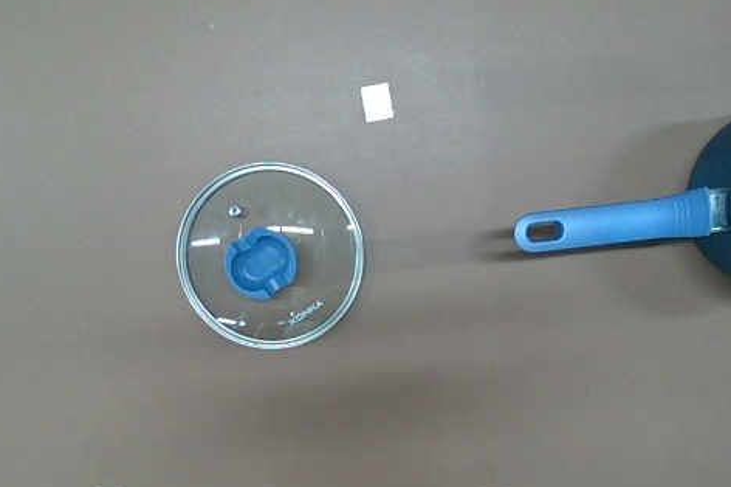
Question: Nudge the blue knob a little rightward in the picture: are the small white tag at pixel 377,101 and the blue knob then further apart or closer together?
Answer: closer together

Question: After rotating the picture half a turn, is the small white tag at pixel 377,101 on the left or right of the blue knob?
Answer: left

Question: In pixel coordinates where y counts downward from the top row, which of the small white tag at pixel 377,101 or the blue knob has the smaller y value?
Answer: the small white tag

